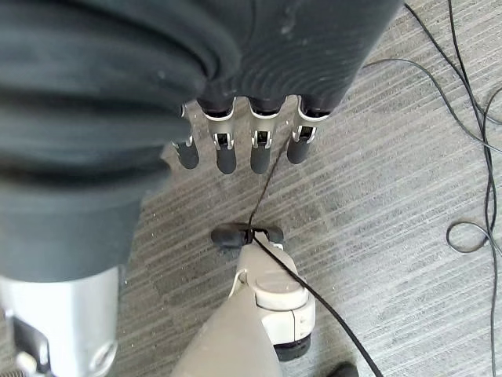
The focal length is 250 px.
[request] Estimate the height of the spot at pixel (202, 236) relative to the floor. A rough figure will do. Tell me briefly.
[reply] Its height is 0cm.
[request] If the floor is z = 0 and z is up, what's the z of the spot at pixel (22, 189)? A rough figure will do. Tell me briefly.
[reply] It's 62cm up.
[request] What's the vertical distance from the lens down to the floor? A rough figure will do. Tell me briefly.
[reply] The camera is at 66cm.
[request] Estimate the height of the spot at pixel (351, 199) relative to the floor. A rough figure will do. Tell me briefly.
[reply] Its height is 0cm.
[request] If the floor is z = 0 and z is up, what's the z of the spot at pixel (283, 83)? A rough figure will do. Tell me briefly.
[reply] It's 57cm up.
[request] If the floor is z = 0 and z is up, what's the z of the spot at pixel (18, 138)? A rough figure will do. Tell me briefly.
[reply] It's 62cm up.
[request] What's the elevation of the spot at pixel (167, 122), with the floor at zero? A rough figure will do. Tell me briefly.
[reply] It's 60cm up.
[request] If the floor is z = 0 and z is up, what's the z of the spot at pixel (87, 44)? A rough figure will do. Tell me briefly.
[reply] Its height is 62cm.
